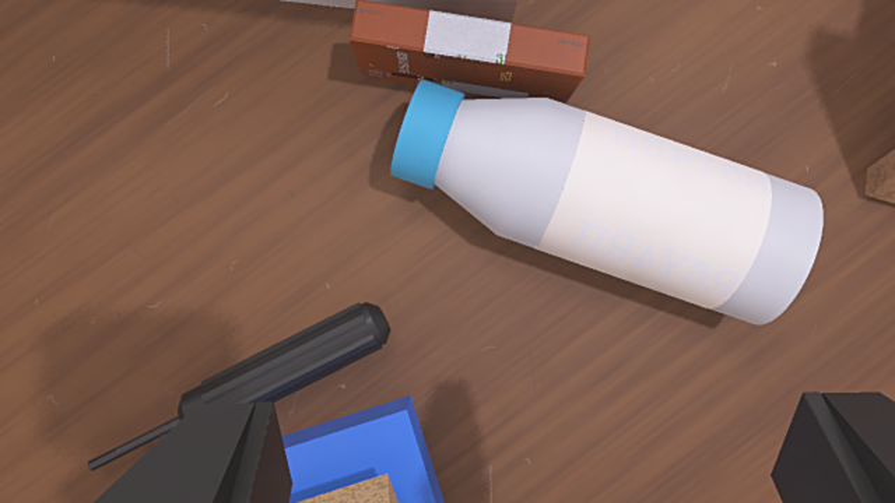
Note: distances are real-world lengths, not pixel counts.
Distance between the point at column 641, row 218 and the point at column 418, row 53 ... 7.8 cm
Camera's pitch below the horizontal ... 87°
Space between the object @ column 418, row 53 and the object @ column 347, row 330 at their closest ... 7.3 cm
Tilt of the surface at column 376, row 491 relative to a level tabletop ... 70°
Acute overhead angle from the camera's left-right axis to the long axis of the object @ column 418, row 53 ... 9°
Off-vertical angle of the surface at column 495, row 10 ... 0°
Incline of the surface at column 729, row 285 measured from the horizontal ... 46°
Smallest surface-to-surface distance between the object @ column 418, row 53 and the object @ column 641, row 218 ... 0.4 cm
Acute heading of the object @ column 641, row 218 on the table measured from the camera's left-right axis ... 19°
